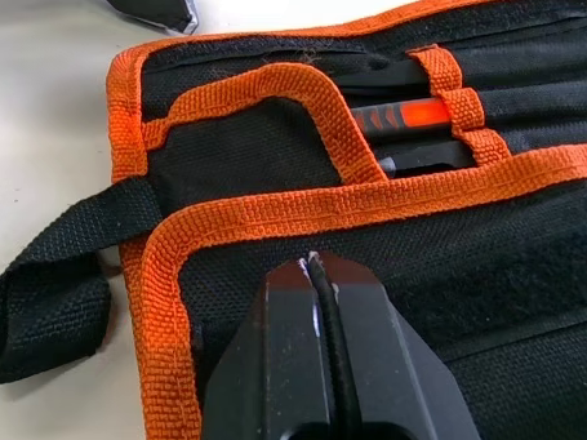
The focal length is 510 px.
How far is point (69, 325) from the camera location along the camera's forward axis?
10.4 cm

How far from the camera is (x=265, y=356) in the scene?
6.4cm

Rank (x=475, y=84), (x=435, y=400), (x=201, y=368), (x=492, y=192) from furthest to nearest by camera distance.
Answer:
(x=475, y=84) > (x=492, y=192) > (x=201, y=368) > (x=435, y=400)

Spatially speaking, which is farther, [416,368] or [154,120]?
[154,120]

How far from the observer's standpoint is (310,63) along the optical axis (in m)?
0.16

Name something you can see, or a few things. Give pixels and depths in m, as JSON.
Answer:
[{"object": "black strap", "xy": [47, 303], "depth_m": 0.106}]

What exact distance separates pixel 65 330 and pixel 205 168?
0.05 metres

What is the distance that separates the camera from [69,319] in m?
0.10

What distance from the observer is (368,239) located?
0.12 meters

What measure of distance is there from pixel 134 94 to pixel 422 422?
0.12 metres

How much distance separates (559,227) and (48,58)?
6.44 inches

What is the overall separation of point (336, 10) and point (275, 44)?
4.0cm

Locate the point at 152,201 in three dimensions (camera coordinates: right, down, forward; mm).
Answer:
(-35, -4, 125)

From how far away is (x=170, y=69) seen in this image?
0.505ft

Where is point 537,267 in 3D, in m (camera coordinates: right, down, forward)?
(0.051, 0.010, 0.111)

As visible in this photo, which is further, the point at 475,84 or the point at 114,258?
the point at 475,84

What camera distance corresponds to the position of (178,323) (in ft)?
0.34

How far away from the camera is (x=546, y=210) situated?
0.12 m
